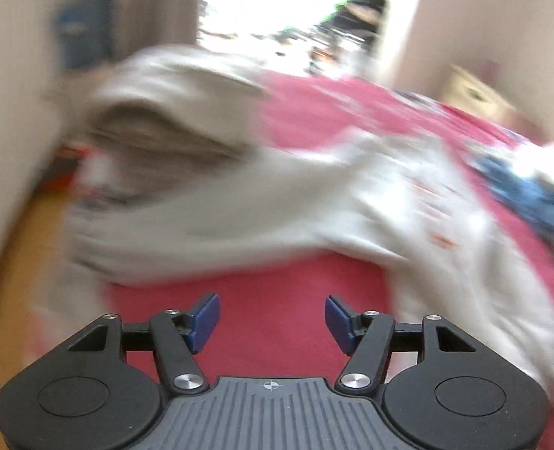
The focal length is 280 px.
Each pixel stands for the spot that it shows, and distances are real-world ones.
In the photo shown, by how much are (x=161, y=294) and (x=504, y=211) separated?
0.61 m

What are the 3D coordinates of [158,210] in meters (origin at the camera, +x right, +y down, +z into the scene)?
(-0.115, -0.015, 0.258)

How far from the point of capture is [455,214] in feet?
1.28

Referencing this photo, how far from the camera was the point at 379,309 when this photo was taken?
0.27 meters

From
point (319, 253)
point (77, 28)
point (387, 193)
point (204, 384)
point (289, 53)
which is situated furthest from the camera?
point (289, 53)

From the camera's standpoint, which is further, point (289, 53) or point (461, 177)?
point (289, 53)

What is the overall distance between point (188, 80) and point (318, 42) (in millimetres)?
1998

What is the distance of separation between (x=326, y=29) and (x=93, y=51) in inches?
60.13

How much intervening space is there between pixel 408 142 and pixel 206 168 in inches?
16.35

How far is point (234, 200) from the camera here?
0.29 metres

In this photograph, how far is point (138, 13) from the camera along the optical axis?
0.94m

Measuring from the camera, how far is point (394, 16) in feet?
4.30

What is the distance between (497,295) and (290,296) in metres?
0.30

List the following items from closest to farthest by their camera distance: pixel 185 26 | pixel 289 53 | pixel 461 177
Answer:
1. pixel 461 177
2. pixel 185 26
3. pixel 289 53

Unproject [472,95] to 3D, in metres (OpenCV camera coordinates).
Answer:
(1.114, -0.746, 1.195)

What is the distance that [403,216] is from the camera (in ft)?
1.20

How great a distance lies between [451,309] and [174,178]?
0.35m

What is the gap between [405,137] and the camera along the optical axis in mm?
518

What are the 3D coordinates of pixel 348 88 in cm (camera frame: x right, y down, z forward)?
(18.1, -34.3, 63.6)

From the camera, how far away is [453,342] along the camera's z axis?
0.243ft

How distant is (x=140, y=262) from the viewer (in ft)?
0.77

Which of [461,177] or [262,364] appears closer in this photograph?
[262,364]

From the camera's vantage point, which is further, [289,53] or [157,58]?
[289,53]
